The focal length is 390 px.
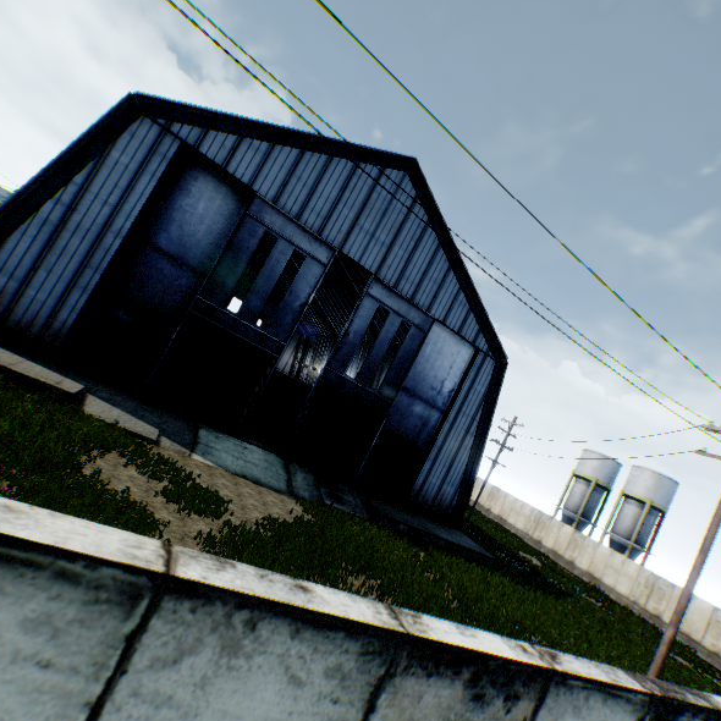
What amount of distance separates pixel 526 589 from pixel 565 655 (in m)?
20.7

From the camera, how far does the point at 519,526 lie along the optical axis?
42688 millimetres

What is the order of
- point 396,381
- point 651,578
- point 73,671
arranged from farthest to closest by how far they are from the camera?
1. point 651,578
2. point 396,381
3. point 73,671

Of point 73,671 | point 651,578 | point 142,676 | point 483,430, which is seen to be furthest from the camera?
point 651,578

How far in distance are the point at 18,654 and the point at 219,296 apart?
17745 millimetres

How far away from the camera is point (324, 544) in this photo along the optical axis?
12.2 metres

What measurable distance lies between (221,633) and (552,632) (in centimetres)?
1903

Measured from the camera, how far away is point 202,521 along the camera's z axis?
10469mm

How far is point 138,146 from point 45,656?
63.9ft

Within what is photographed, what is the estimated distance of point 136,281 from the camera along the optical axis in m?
16.9

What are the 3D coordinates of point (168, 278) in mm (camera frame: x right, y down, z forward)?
(-8598, -3686, 17396)

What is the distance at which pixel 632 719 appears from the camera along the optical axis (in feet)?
9.25

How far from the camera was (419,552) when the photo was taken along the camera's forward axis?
1639cm

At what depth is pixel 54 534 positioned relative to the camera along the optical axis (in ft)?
4.34

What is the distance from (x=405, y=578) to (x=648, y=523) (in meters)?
40.1

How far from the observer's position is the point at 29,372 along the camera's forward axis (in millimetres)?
12895

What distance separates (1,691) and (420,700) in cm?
179

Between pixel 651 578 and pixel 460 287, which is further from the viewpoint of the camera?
pixel 651 578

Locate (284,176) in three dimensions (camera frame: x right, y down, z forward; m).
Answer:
(-3.60, -8.68, 18.54)

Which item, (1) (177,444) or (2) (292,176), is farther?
(2) (292,176)

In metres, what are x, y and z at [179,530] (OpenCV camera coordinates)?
(-4.43, 4.16, 9.41)

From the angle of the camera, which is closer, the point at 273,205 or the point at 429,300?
the point at 273,205

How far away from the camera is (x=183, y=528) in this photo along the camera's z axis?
31.6 feet
